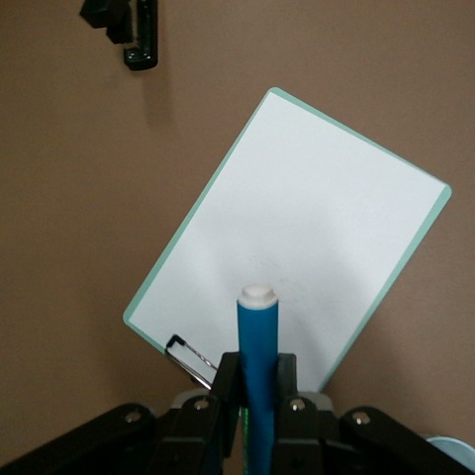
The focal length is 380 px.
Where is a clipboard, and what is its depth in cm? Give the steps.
Pixel: (311, 212)
Edges: (198, 199), (372, 314)
Size in the image = sqrt((372 - 198)^2 + (314 - 199)^2) = 209 px
Actual size ≈ 22.1 cm
Depth = focal length * actual size / size in the image = 380 * 22.1 / 209 = 40.2 cm
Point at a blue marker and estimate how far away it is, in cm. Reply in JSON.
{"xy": [258, 299], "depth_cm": 14.6}
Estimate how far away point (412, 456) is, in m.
0.095
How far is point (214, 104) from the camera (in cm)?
43.2
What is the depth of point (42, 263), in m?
0.453
